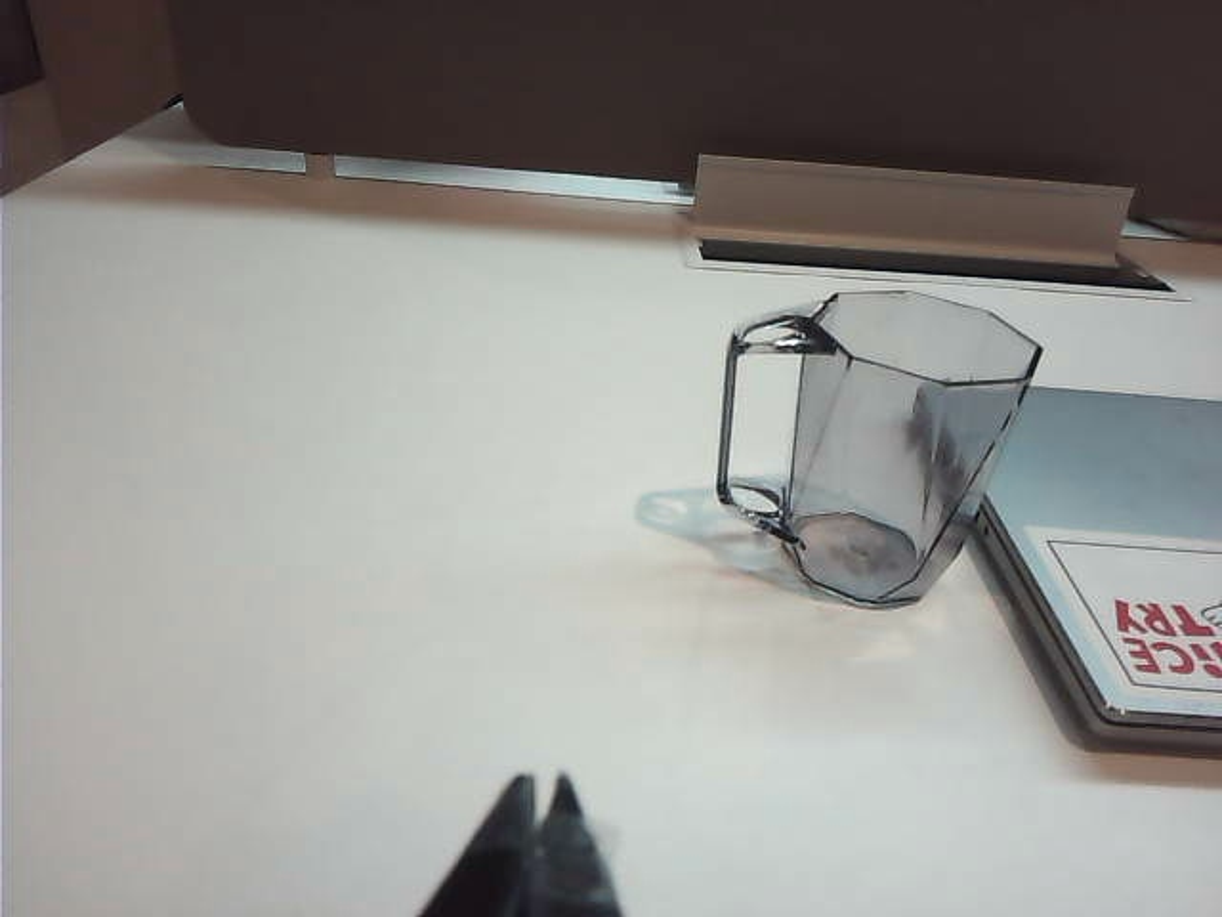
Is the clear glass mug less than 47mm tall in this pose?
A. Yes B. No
B

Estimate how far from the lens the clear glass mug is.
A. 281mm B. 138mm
A

